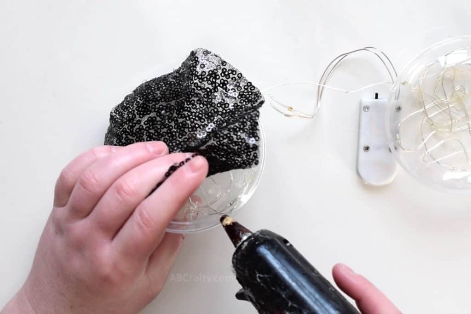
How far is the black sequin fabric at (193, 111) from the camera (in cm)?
33.4
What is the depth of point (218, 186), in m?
0.362
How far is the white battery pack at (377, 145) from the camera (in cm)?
38.2
